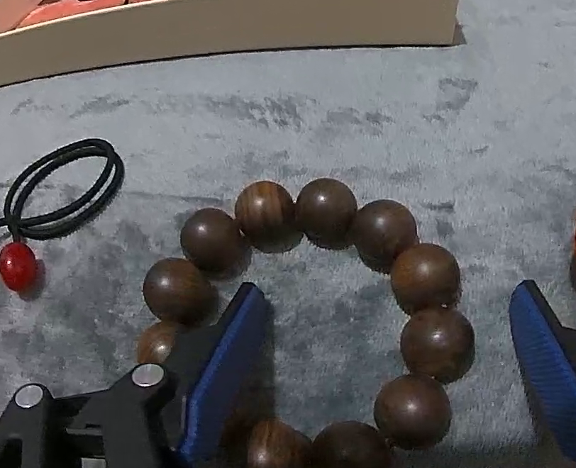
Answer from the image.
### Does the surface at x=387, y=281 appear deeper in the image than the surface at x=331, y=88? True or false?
false

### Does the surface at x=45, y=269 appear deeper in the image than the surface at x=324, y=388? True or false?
true

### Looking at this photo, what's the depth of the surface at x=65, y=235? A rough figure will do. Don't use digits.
one hundred forty-nine millimetres

